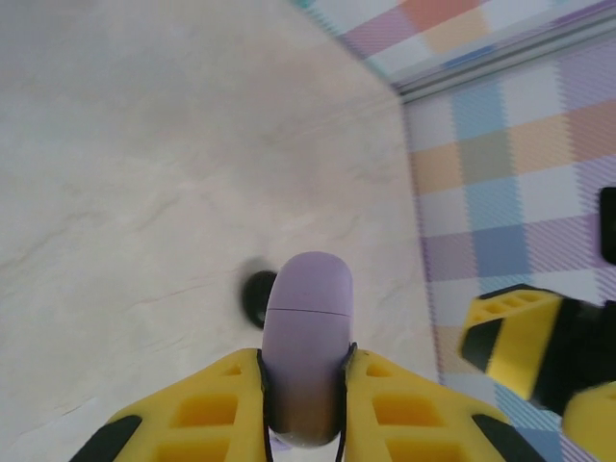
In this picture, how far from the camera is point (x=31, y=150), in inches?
7.6 in from the camera.
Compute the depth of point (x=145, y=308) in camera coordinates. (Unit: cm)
About 23.2 cm from the camera.
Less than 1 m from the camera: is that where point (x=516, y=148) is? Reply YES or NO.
YES
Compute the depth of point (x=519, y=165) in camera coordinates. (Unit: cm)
About 66.7 cm.
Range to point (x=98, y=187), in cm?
Close to 21.9 cm.
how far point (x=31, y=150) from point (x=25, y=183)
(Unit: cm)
I'd say 1.8 cm.
